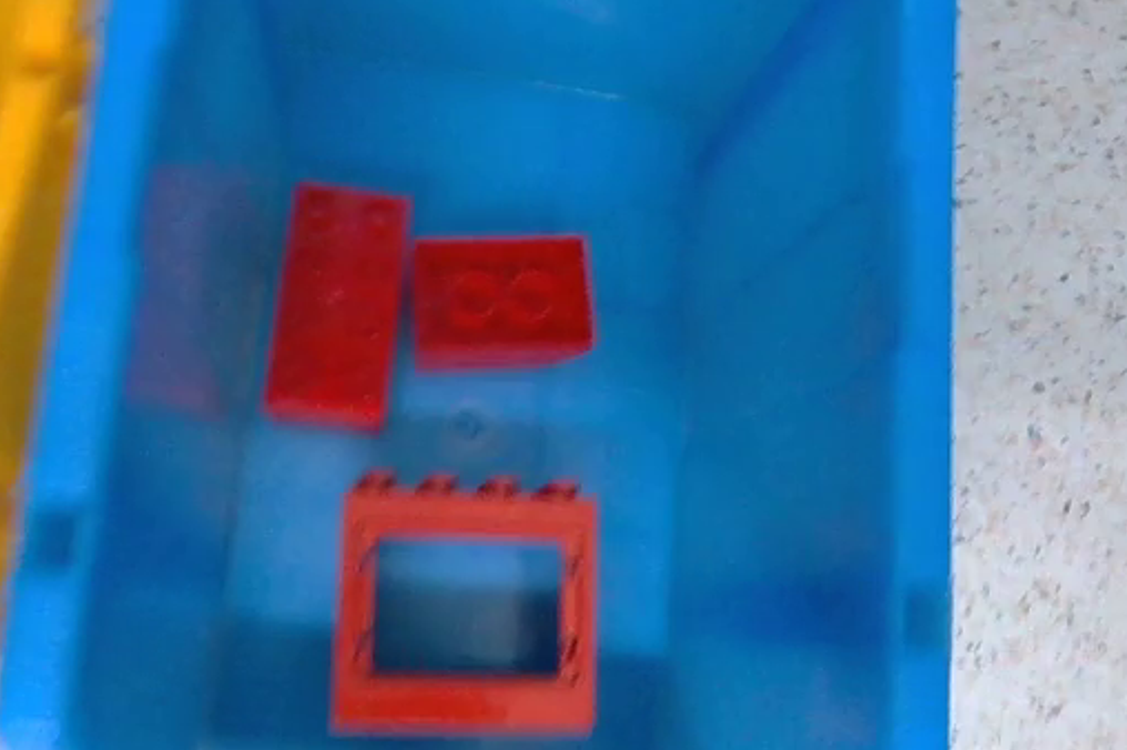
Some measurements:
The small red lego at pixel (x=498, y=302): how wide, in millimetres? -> 33 mm
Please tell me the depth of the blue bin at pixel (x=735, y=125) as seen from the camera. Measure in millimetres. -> 236 mm
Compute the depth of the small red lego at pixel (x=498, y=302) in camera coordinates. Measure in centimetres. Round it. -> 24 cm
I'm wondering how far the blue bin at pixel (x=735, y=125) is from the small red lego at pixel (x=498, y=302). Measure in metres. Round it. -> 0.08 m
